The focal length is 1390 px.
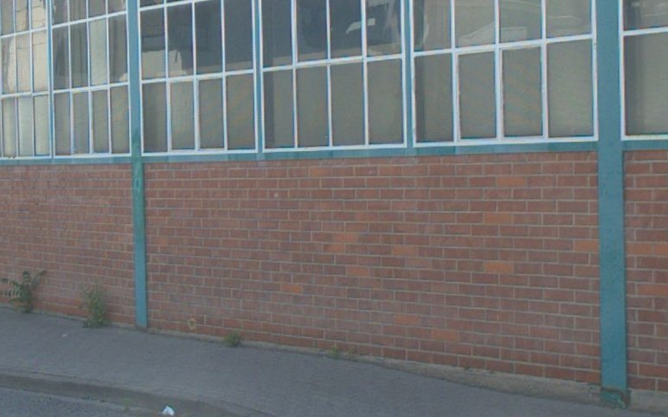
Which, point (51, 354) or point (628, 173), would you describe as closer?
point (628, 173)

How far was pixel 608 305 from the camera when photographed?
9380 millimetres

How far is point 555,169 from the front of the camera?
9.63 metres

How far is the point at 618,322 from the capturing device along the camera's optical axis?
9299 millimetres

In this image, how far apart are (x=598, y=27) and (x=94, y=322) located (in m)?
6.13

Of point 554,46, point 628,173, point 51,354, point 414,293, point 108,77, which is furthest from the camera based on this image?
point 108,77

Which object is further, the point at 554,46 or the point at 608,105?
the point at 554,46

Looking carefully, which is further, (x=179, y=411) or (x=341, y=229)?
(x=341, y=229)

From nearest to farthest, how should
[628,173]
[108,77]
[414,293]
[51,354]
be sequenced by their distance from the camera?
[628,173] → [414,293] → [51,354] → [108,77]

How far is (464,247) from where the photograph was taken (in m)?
10.2

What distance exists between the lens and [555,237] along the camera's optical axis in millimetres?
9649

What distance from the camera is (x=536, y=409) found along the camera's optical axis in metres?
9.37

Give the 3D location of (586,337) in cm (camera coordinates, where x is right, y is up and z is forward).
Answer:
(167, -82, 956)

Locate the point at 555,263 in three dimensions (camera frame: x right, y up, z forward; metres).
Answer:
(1.49, -0.36, 9.67)

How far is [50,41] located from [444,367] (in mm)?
5858

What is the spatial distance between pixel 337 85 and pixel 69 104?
3.68m

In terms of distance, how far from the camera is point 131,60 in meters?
12.8

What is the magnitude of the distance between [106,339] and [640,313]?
522cm

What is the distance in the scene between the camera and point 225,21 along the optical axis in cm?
1282

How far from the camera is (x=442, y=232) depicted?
10.3 m

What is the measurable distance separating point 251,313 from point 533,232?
9.91ft

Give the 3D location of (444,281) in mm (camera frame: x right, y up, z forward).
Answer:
(798, -509, 10341)

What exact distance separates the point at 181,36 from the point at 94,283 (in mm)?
2483
